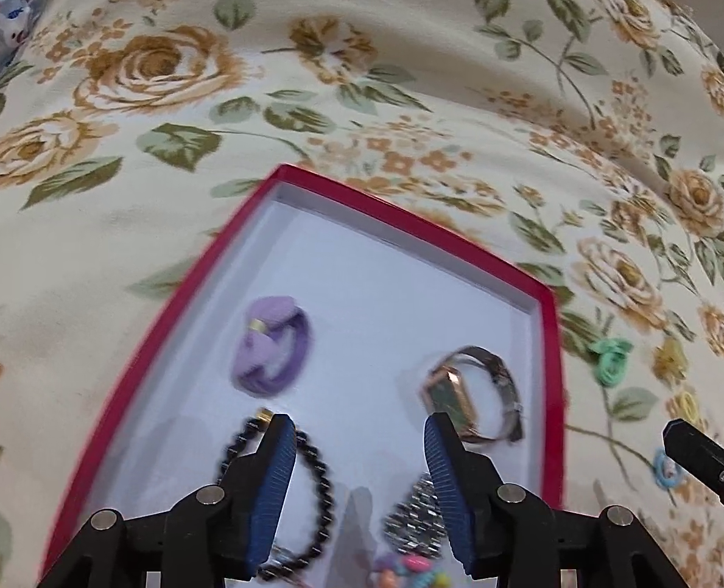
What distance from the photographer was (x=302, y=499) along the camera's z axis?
147 millimetres

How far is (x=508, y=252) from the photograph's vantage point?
0.305 metres

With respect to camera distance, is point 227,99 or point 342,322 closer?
point 342,322

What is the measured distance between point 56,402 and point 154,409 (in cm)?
6.8

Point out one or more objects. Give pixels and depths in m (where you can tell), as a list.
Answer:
- silver chain (415, 514)
- black bead bracelet (312, 490)
- red-rimmed box (403, 222): 0.250 m
- rose-gold watch (467, 395)
- purple bow hair tie (270, 347)

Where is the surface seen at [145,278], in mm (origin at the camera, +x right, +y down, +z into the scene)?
(-130, -12, 201)

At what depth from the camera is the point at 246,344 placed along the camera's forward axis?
6.73 inches

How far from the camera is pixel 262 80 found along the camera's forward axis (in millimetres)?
339

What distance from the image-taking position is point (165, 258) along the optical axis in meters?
0.213

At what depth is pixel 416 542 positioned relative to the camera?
0.472 feet

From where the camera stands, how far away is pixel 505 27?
36.1 cm

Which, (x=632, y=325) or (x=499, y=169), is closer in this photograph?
(x=632, y=325)

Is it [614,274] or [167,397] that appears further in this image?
[614,274]

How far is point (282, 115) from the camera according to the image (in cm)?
33.3

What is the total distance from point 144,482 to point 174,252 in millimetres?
142

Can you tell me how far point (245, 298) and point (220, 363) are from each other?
4.1 cm

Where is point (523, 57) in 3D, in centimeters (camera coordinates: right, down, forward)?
(20.7, -31.3, 38.5)

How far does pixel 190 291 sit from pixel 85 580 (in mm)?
142
